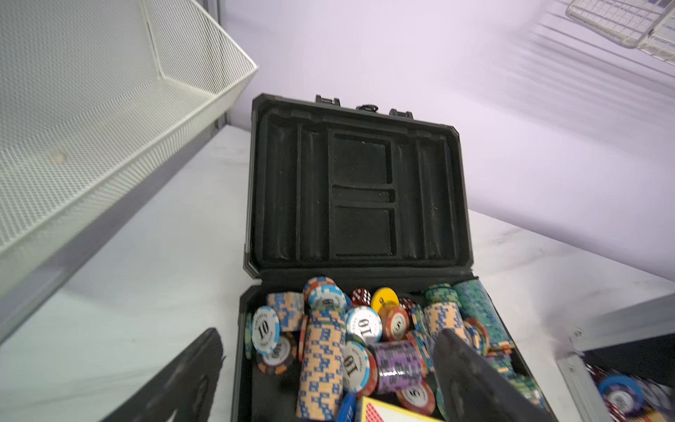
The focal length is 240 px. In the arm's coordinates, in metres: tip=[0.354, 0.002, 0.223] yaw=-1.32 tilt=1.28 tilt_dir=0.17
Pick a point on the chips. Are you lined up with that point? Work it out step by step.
Chips: at (321, 351)
Going straight down, the gripper lands at: (286, 413)
Error right in the picture ≈ 0.024 m
Error up in the picture ≈ 0.039 m
Picture right, in the arm's axes = (cos(yaw), sin(yaw)) = (cos(-1.32), sin(-1.32)) = (0.248, -0.969)
Picture up, in the arm's axes = (-sin(yaw), cos(yaw)) = (0.969, 0.248)
Move = error right × picture right + error up × picture up = 0.024 × (0.248, -0.969) + 0.039 × (0.969, 0.248) = (0.044, -0.014) m
Goal = tip + move = (0.354, 0.002) + (0.044, -0.014) = (0.398, -0.012) m
Length of the move = √(0.044² + (-0.014)²) = 0.046 m
Lined up (within 0.02 m)? 0.046 ≥ 0.02, so no
